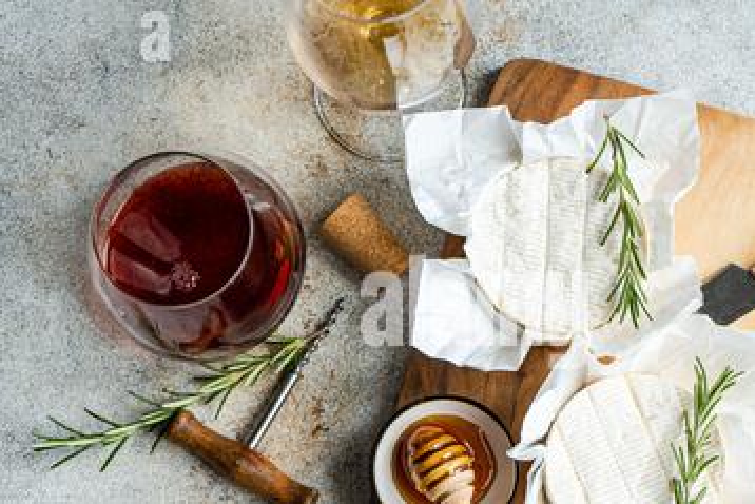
> Measure longest side of the rosemary sprig near x=182, y=401.
17.9 cm
> In the real world, how wide is the glass of red wine near x=197, y=254?
10.5 cm
